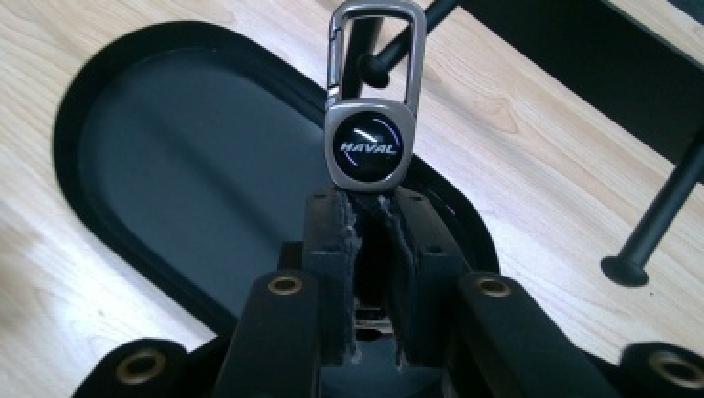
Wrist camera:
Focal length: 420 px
The scene depth at point (x=693, y=207) is 31.5cm.
The silver keychain fob at pixel (x=368, y=146) is at a depth of 8.0cm.
Along the camera's viewing axis, point (x=280, y=87) is 28.4cm out.
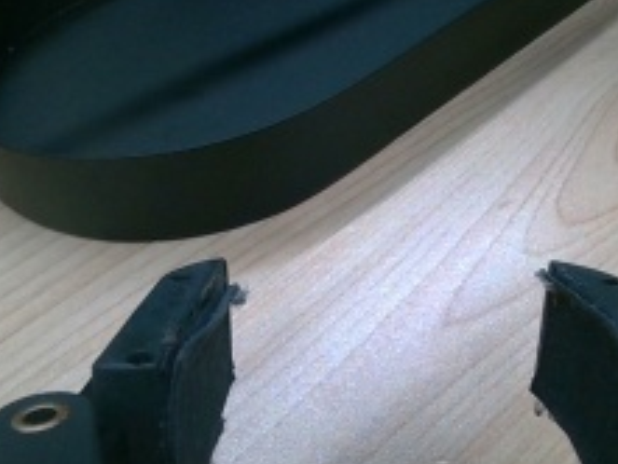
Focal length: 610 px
The scene depth at point (x=434, y=102) is 19.0cm.
The tray at pixel (x=157, y=194) is at a depth of 15.3cm.
Along the camera's viewing axis, point (x=588, y=403) is 8.0cm out.
